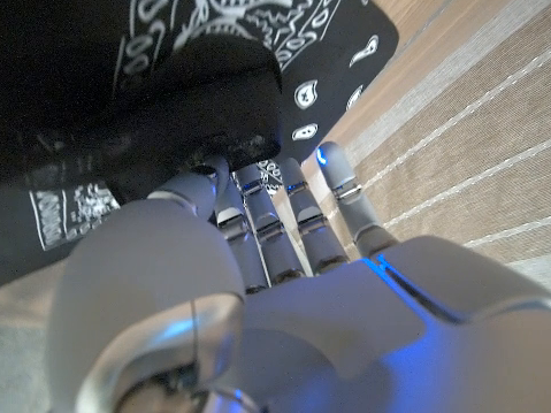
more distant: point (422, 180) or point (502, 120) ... point (422, 180)
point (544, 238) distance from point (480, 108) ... 242 mm
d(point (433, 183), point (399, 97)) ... 191 mm
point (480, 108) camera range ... 521 mm
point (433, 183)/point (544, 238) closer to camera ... point (544, 238)
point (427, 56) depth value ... 426 mm
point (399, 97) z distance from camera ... 579 mm
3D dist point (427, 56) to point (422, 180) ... 279 mm
